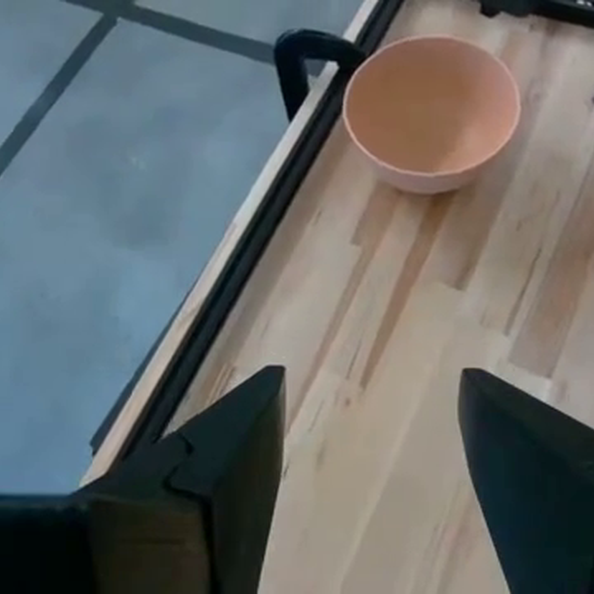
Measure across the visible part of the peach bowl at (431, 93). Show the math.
Physical size: about 14.3 cm
Edge pixels: (374, 52), (484, 162)
Size in the image = sqrt((484 - 374)^2 + (162 - 52)^2) = 156 px
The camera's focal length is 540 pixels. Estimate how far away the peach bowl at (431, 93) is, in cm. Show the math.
Depth = focal length * physical size / size in the image = 540 * 14.3 / 156 = 49.5 cm
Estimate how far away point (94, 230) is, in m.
1.557
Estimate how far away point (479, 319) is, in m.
0.459
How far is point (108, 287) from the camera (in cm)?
148.1
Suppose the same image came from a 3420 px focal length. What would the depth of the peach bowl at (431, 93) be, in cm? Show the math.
Depth = focal length * physical size / size in the image = 3420 * 14.3 / 156 = 313.5 cm
